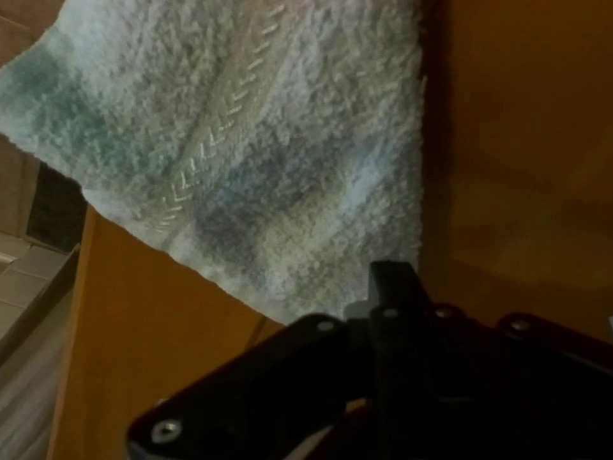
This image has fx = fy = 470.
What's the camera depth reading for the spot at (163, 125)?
15.6 centimeters
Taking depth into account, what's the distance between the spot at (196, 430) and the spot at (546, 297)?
16.5 centimeters
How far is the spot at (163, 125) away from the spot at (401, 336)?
10.2 centimeters
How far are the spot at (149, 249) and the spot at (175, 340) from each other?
5.8 centimeters
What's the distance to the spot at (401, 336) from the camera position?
11.3 centimeters
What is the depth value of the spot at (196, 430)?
8.5 centimeters
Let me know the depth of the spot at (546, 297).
19.7 centimeters
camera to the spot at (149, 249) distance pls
19.9 centimeters
